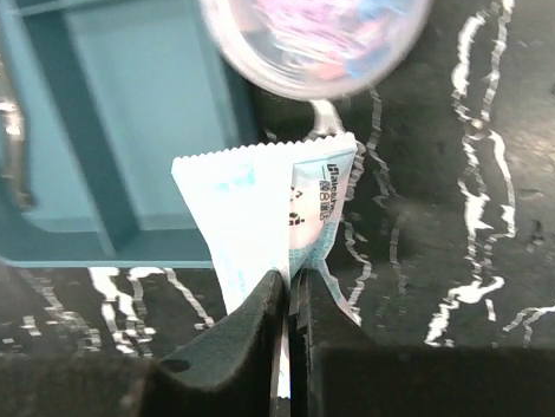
closest to lens, the insert tray at pixel (125, 91) or the pale sachet at pixel (279, 215): the pale sachet
camera range to the spot at pixel (458, 330): 20.4 cm
depth to the spot at pixel (108, 162): 22.1 cm
depth of the spot at pixel (318, 193): 13.8 cm
depth of the spot at pixel (423, 58): 16.2 cm
3D dist the pale sachet at pixel (279, 215) to the insert tray at pixel (125, 91): 10.8 cm
the spot at pixel (396, 41) camera depth: 11.5 cm
